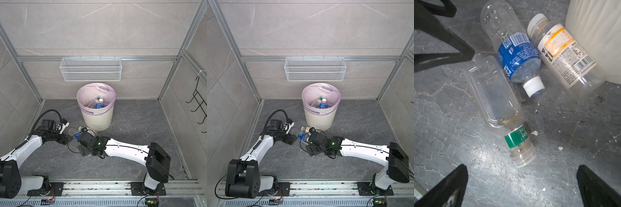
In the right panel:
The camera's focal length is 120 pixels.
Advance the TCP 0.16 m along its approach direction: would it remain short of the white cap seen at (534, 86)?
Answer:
No
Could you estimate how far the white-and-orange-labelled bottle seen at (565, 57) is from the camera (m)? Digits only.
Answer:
0.173
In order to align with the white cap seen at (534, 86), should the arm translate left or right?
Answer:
right
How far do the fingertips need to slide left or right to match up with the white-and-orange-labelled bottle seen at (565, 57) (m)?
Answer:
right by 0.066
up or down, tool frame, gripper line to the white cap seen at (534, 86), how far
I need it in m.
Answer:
up by 0.029
